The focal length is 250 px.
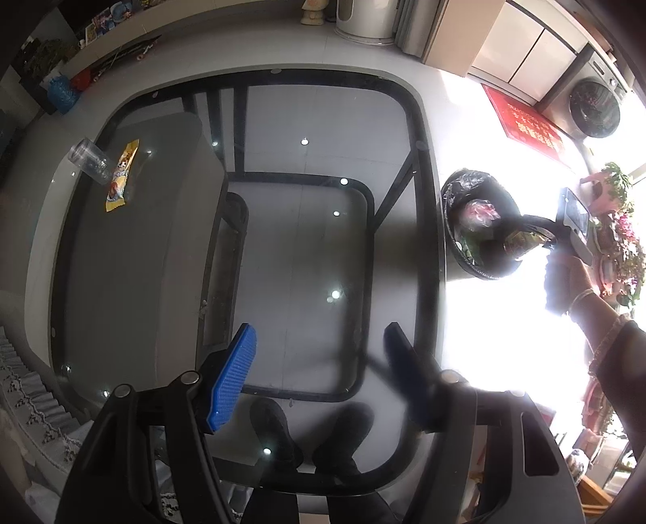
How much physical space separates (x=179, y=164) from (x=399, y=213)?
2.139ft

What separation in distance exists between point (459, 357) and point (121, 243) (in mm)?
944

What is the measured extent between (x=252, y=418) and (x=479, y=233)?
0.820 meters

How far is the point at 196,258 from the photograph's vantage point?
0.435 m

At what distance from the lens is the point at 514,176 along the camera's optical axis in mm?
829

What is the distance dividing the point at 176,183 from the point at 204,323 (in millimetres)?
298

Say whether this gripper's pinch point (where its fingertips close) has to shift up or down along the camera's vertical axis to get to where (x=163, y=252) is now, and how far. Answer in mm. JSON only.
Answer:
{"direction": "up", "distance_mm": 60}

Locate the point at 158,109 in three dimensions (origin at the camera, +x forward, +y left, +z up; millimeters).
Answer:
(382, 362, 360)

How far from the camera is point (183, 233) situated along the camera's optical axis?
368 millimetres

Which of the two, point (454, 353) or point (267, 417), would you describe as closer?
point (267, 417)

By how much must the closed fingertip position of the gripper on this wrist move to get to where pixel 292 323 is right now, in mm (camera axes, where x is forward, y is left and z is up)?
(572, 75, -124)

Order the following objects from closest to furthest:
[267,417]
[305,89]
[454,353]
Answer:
[305,89], [267,417], [454,353]

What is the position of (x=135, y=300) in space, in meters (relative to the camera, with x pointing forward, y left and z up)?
(0.308, 0.287, -0.050)

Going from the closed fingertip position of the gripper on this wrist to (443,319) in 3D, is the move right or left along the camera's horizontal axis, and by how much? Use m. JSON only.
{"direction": "right", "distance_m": 0.153}

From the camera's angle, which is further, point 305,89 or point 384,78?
point 305,89

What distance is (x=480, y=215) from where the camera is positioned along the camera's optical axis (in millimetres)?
517

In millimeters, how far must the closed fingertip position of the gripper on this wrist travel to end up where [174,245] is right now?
323

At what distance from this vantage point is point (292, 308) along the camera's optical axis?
710mm

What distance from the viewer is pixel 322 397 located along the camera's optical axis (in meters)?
0.657

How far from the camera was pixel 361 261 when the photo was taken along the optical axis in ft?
2.418

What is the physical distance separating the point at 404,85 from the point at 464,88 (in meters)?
1.114

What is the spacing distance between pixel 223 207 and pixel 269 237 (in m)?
0.221

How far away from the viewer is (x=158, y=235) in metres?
0.327

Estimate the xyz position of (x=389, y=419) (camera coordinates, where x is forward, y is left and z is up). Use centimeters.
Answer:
(64.9, -22.1, -47.2)

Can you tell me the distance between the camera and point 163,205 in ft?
1.101

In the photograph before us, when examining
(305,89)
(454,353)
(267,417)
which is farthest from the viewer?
(454,353)

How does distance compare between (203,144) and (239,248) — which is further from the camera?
(239,248)
